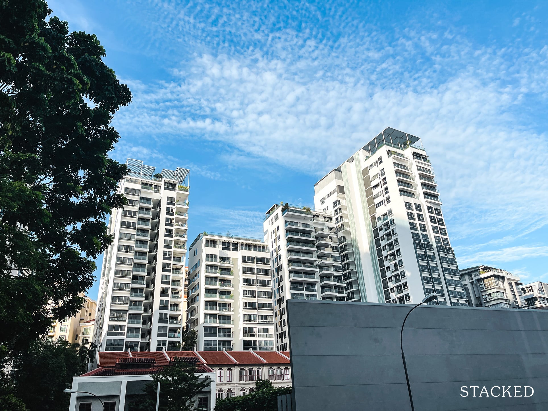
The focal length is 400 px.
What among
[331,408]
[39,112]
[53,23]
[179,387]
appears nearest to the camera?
[331,408]

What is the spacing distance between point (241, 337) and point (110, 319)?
24145 millimetres

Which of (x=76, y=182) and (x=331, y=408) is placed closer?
(x=331, y=408)

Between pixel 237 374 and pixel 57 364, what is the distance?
25.8m

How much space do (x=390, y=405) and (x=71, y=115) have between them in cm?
2897

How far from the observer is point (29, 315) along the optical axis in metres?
20.0

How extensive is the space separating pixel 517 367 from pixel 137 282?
65.9 metres

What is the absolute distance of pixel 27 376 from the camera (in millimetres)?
54188

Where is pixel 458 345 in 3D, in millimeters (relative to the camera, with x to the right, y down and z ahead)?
(12175, 9232, 26156)

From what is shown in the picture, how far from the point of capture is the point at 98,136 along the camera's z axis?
3231cm

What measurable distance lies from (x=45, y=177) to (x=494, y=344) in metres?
33.5

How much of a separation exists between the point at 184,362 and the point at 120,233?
35911 millimetres

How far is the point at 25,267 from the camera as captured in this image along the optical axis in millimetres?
20906

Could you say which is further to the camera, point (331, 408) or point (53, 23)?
point (53, 23)

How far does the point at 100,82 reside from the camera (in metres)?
32.9

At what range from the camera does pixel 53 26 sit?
30719 millimetres

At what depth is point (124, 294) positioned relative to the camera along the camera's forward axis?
73.1m

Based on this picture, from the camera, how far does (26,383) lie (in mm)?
54062

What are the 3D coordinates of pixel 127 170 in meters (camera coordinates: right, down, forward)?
(-13.25, -3.20, 35.88)

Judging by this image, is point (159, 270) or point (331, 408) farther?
point (159, 270)

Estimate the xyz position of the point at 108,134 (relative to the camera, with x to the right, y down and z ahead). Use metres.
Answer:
(-13.78, -5.89, 33.06)

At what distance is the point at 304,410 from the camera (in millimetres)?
21125

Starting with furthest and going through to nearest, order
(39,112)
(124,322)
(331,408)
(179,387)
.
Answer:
(124,322) → (179,387) → (39,112) → (331,408)
